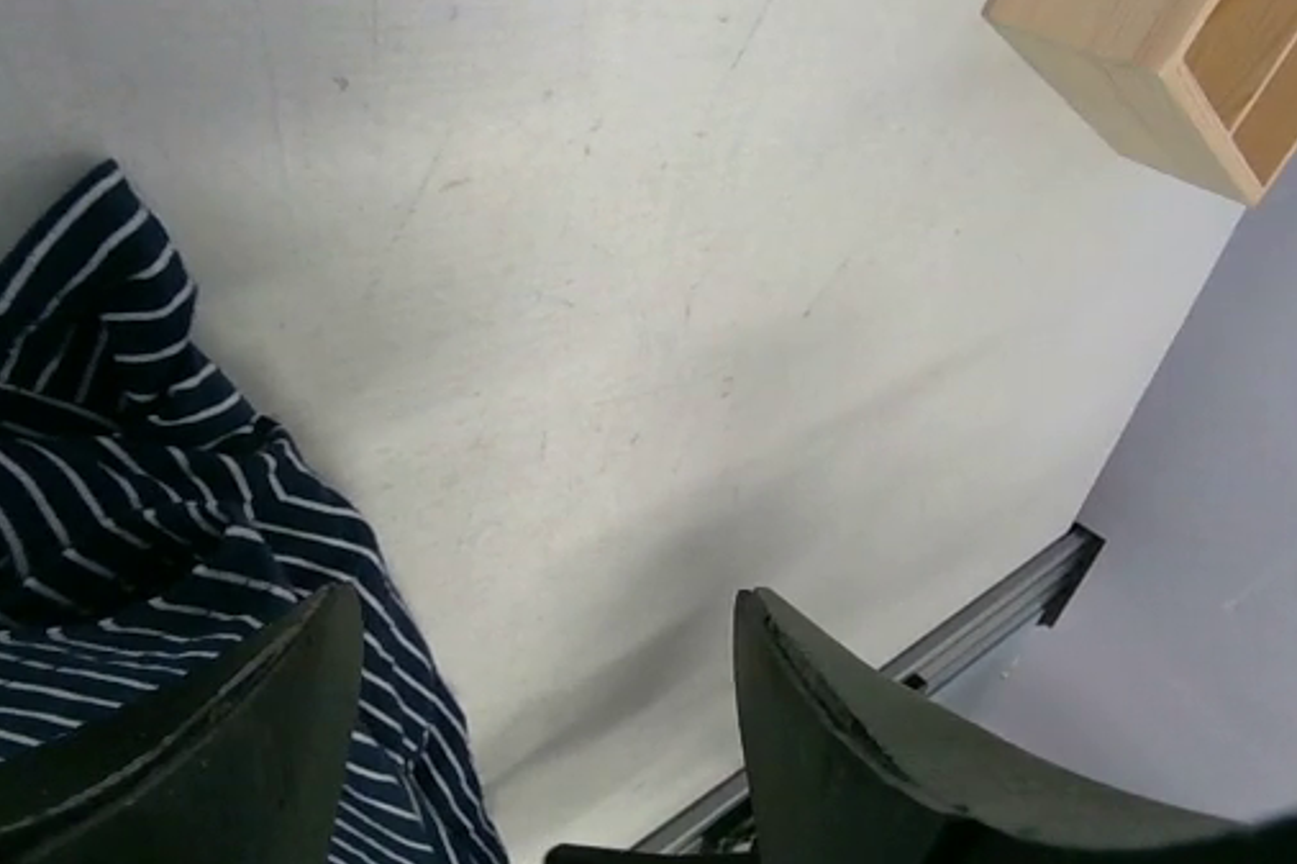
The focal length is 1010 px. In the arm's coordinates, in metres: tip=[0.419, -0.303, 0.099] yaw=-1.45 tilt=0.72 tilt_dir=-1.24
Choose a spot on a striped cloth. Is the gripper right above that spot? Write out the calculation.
Striped cloth: pixel (39, 514)
Where the gripper would land: (290, 355)
Offset right in the picture ≈ -0.052 m
Offset up in the picture ≈ 0.007 m (measured parallel to the ground, though from here the point appears below the landing spot)
Picture right, in the arm's axes = (cos(yaw), sin(yaw)) = (cos(-1.45), sin(-1.45)) = (0.121, -0.993)
Picture up, in the arm's axes = (-sin(yaw), cos(yaw)) = (0.993, 0.121)
Move = offset right * picture right + offset up * picture up = -0.052 * (0.121, -0.993) + 0.007 * (0.993, 0.121) = (0.001, 0.052) m
Goal = tip + move = (0.419, -0.303) + (0.001, 0.052) = (0.420, -0.251) m
Length of the move = sqrt(0.001^2 + 0.052^2) = 0.052 m
Lined up (within 0.02 m)? 0.052 >= 0.02, so no
